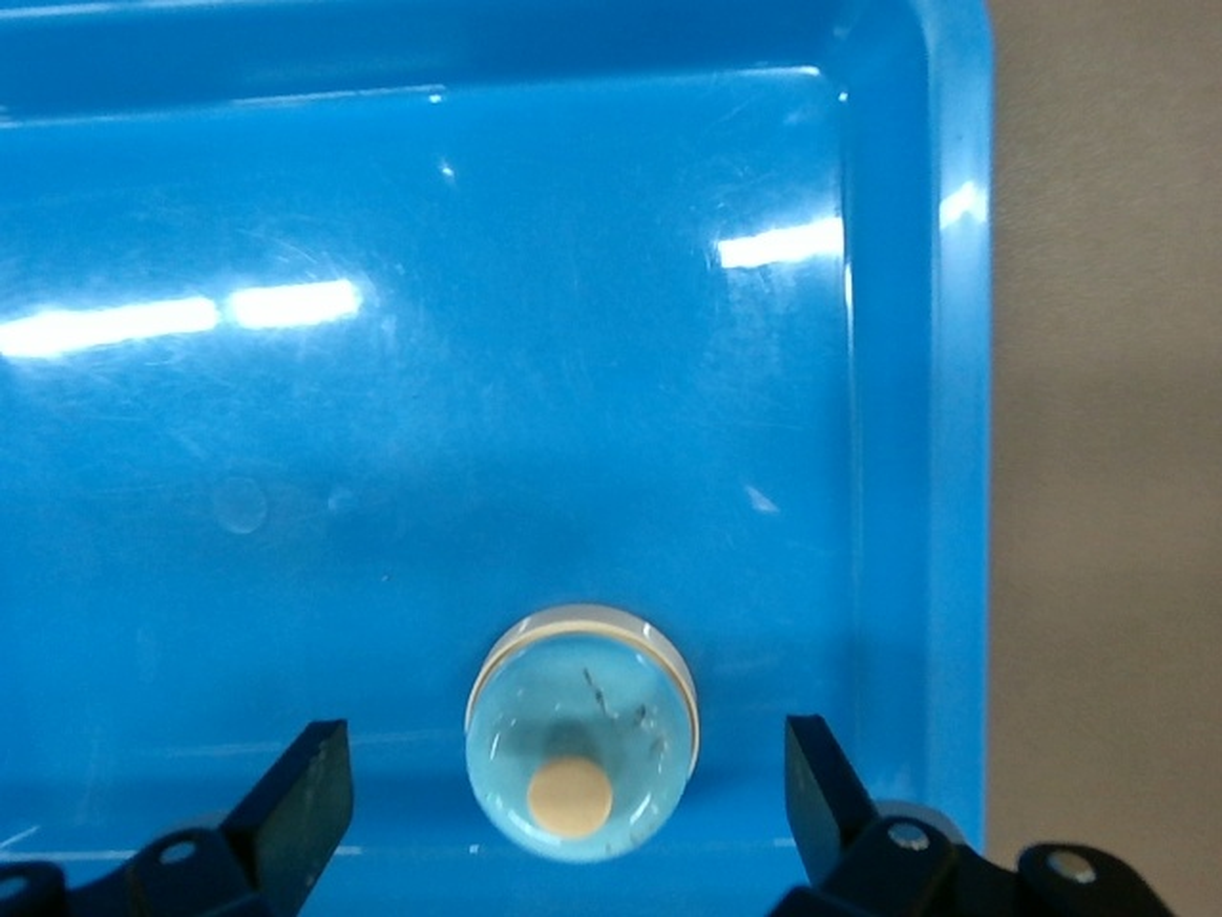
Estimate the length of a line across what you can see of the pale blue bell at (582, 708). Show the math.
Physical span ≈ 6.5 cm
Edges: (582, 604), (582, 862)
Span in the image = 862 - 604 = 258 px
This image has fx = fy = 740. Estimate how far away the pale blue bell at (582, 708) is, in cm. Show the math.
Distance = focal length × physical span / span in the image = 740 × 6.5 / 258 = 18.6 cm
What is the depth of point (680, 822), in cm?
21.9
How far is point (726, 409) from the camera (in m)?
0.20
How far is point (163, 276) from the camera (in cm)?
20.2
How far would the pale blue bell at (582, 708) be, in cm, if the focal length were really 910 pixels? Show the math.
Distance = focal length × physical span / span in the image = 910 × 6.5 / 258 = 22.9 cm
